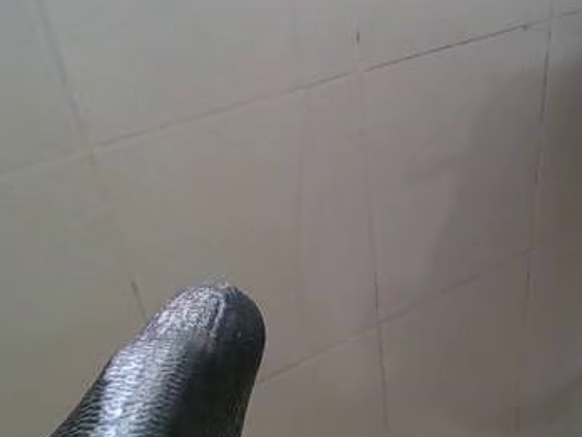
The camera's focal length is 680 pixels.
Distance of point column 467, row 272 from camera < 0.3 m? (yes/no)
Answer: no
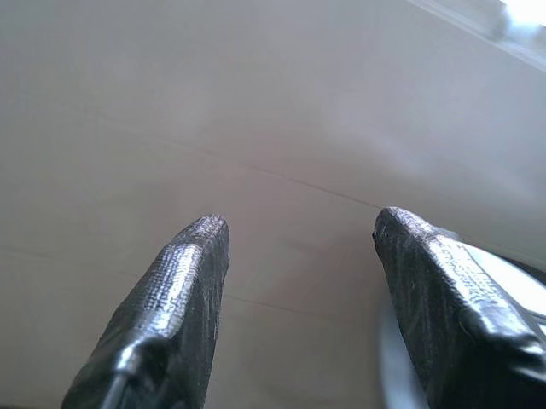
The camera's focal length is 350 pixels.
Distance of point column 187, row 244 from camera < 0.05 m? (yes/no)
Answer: no
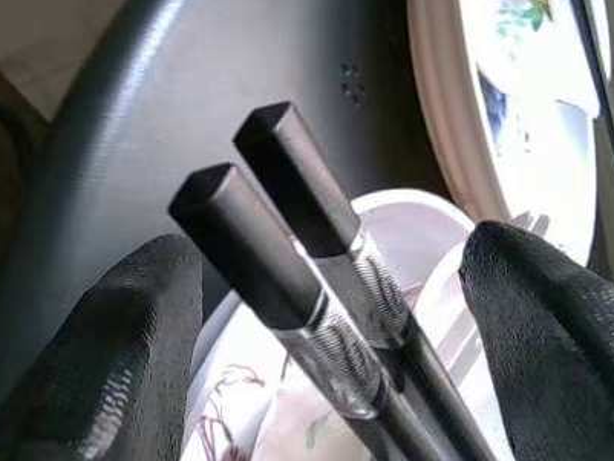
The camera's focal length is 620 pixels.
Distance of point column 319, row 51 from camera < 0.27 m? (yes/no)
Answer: yes
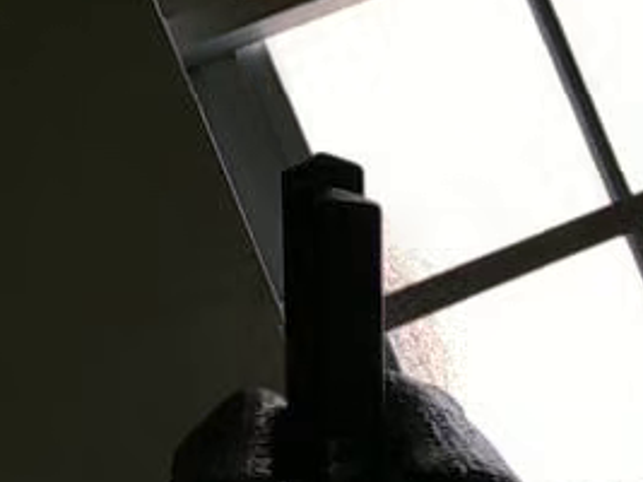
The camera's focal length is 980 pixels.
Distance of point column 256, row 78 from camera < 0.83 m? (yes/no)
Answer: yes
